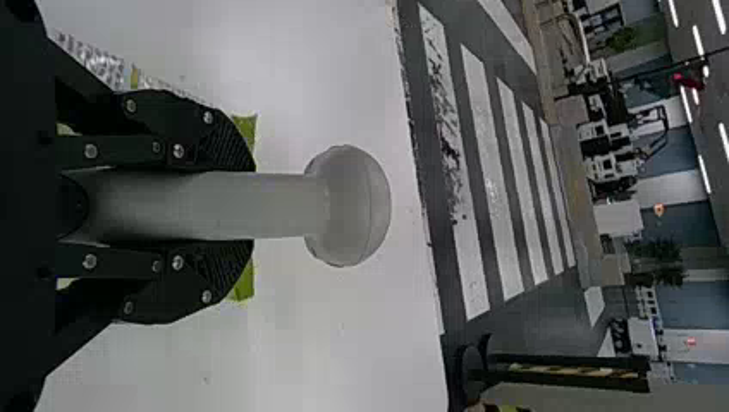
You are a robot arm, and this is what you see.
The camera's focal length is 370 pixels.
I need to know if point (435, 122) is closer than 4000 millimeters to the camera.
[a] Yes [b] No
a

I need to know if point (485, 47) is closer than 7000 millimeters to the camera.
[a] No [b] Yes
b

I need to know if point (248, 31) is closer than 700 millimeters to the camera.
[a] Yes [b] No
a

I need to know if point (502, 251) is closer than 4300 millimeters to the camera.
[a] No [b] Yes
b

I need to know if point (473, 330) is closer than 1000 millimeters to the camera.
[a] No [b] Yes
a

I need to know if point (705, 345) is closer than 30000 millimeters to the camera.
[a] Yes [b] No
a

